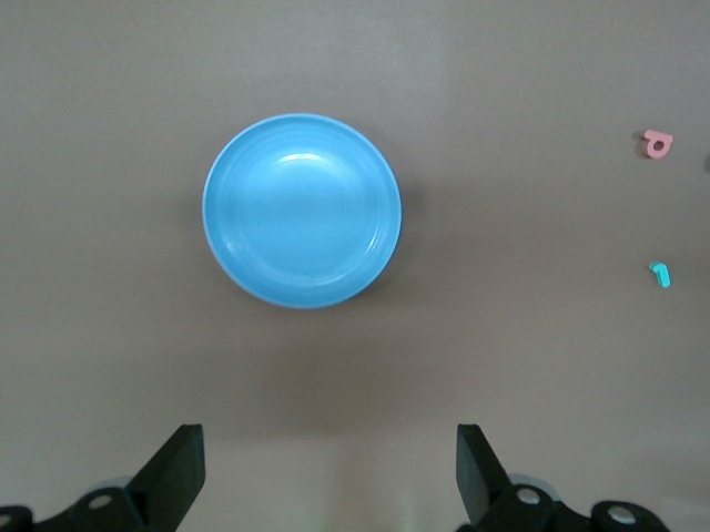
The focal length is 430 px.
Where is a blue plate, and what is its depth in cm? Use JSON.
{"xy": [302, 210], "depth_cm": 44.7}
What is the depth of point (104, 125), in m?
0.417
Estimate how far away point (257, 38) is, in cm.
40.0
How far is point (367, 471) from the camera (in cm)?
57.0
